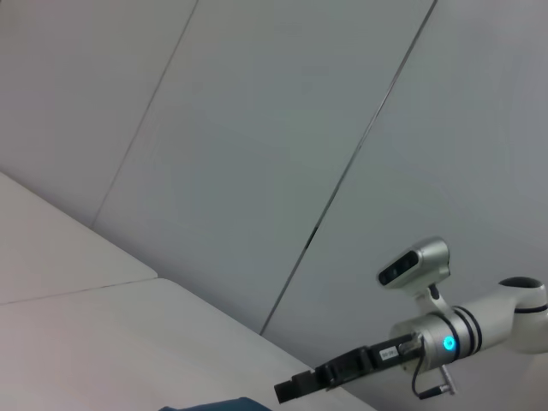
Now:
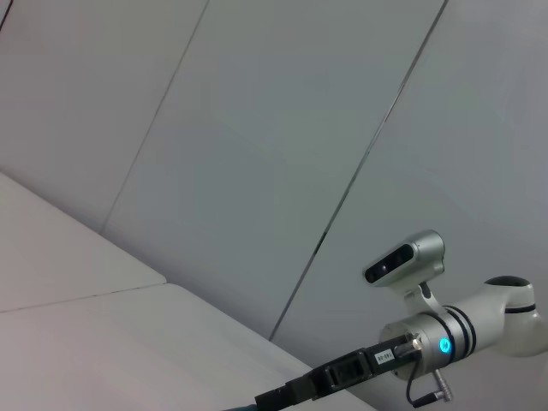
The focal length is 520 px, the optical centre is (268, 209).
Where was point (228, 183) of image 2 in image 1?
[219, 178]
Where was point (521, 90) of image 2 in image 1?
[510, 86]
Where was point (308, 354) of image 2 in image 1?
[300, 351]
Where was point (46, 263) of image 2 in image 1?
[36, 258]
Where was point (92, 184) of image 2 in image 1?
[83, 179]
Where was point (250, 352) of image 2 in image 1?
[241, 346]
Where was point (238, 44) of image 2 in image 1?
[229, 38]
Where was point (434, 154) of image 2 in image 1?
[424, 150]
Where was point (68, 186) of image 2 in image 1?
[58, 181]
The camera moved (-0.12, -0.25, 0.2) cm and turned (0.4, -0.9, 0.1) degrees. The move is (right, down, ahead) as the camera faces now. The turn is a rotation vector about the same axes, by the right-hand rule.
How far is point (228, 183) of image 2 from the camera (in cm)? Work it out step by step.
Same point in image 1: (219, 178)
Lens distortion: small
With the camera's turn undone = (219, 178) rotated by (-0.4, 0.9, -0.1) degrees = (227, 182)
Disparity in x = 227 - 228 = -1 px, too small to triangulate
Estimated depth ≈ 94.5 cm
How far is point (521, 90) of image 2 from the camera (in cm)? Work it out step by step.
Same point in image 1: (510, 86)
Lens distortion: small
With the camera's turn undone = (510, 86) rotated by (-0.4, 0.9, -0.1) degrees = (519, 88)
Disparity in x = 519 - 521 = -2 px, too small to triangulate
Estimated depth ≈ 80.7 cm
